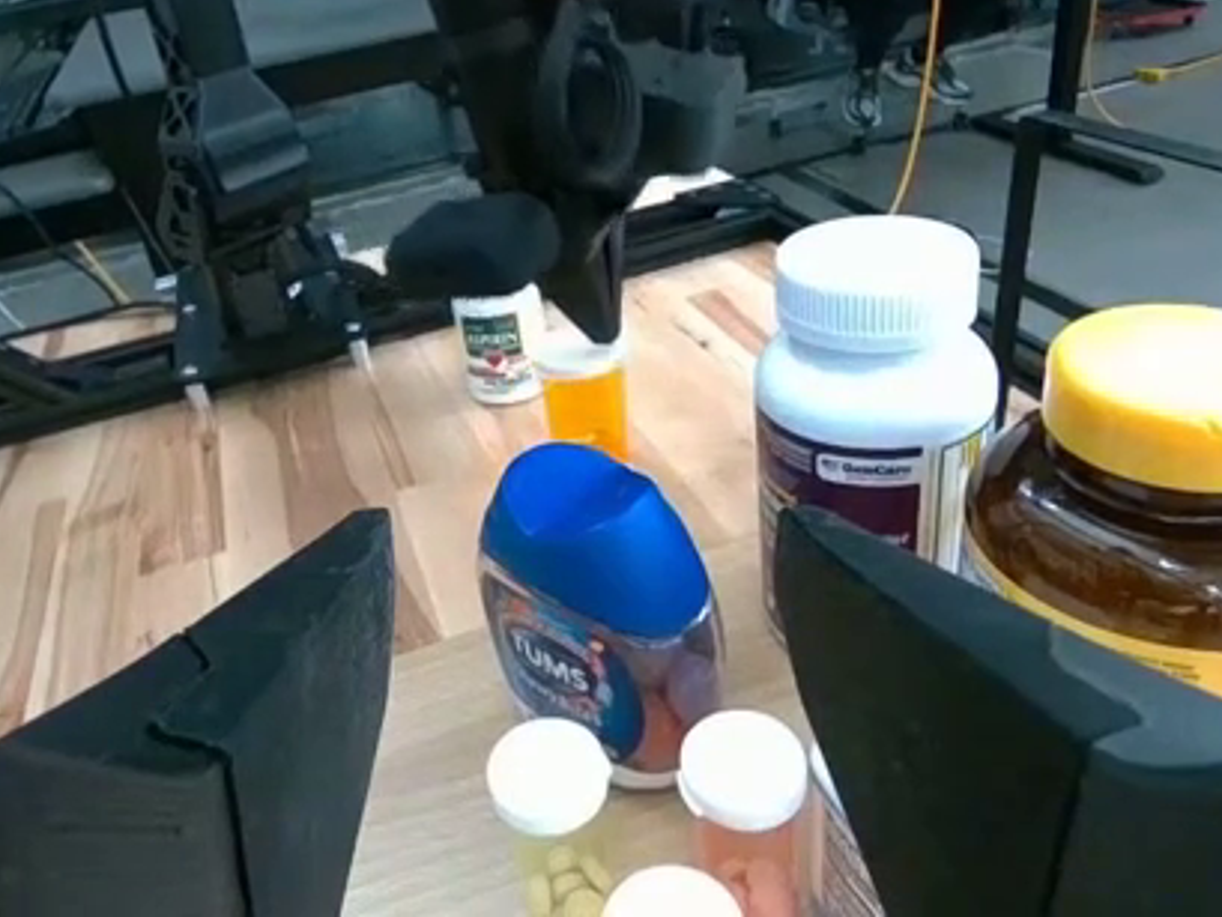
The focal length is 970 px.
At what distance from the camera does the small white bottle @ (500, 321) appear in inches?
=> roughly 20.5 in
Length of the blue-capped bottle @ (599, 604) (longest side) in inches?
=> roughly 3.7 in
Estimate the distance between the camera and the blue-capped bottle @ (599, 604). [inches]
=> roughly 9.1 in
